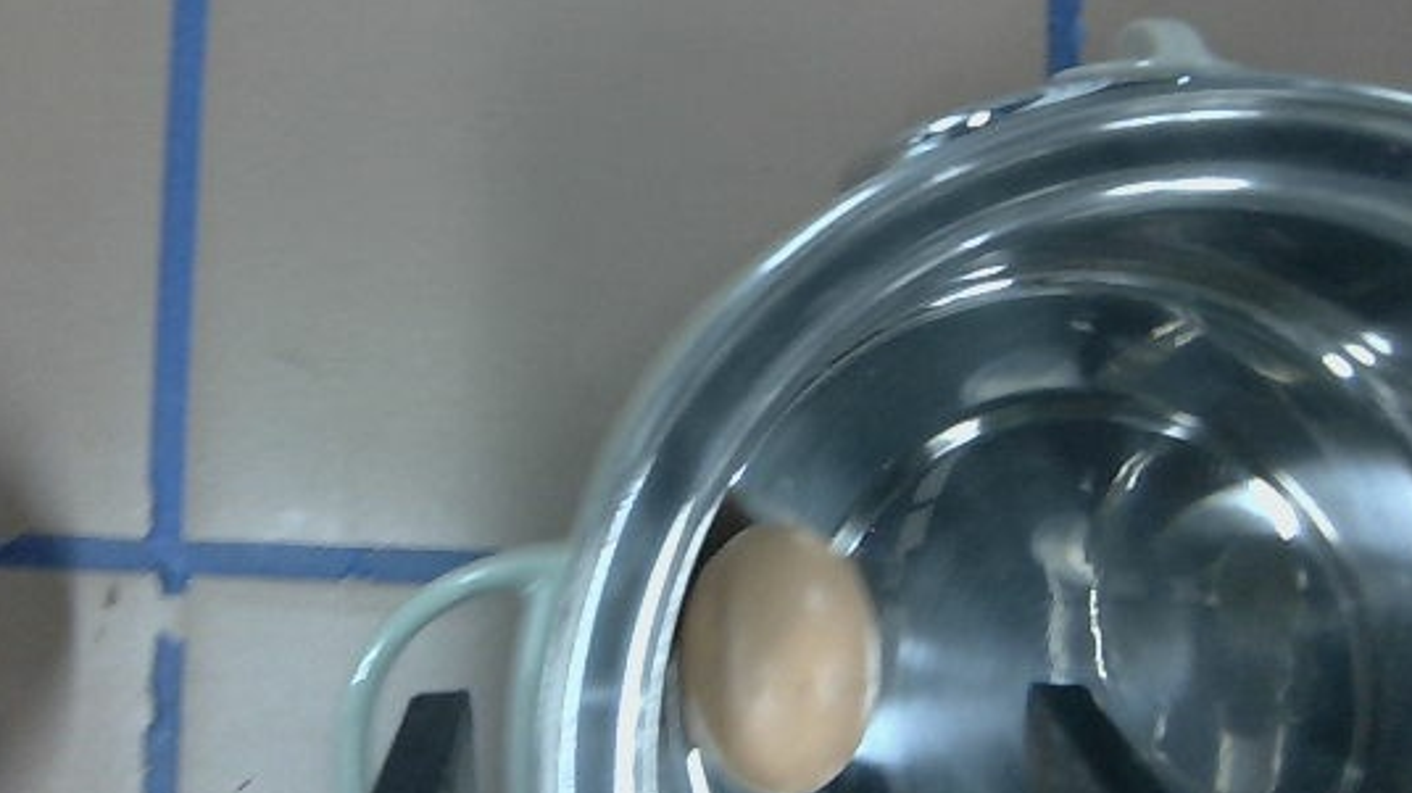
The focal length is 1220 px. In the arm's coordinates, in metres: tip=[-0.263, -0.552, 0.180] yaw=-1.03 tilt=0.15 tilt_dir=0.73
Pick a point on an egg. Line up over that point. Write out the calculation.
Egg: at (781, 654)
Going straight down, the gripper lands at: (722, 597)
Error right in the picture ~ 0.012 m
Error up in the picture ~ -0.012 m
Picture right, in the arm's axes = (cos(yaw), sin(yaw)) = (cos(-1.03), sin(-1.03)) = (0.515, -0.857)
Picture up, in the arm's axes = (-sin(yaw), cos(yaw)) = (0.857, 0.515)
Move = error right * picture right + error up * picture up = 0.012 * (0.515, -0.857) + (-0.012) * (0.857, 0.515) = (-0.004, -0.016) m
Goal = tip + move = (-0.263, -0.552) + (-0.004, -0.016) = (-0.267, -0.568) m
Length of the move = sqrt((-0.004)**2 + (-0.016)**2) = 0.016 m
Lined up before moving (within 0.02 m)? 0.016 < 0.02, so yes
